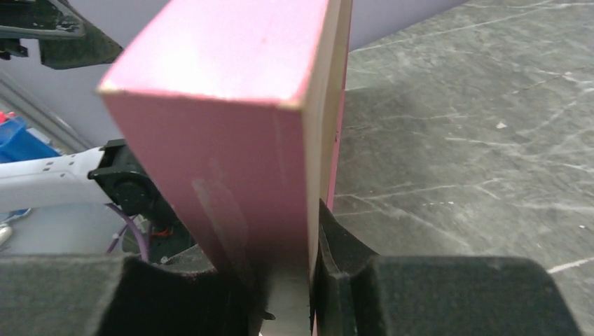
* **far object point 396,105 vs point 536,194:** point 396,105
* **point 396,98 z-depth:** 0.492 m
* **straight-line distance point 536,194 to point 335,265:** 0.351 m
* **point 373,76 depth:** 0.550 m
* **deeper object, point 27,29 vs point 159,201:** point 159,201
* **point 335,265 depth value:** 0.072 m
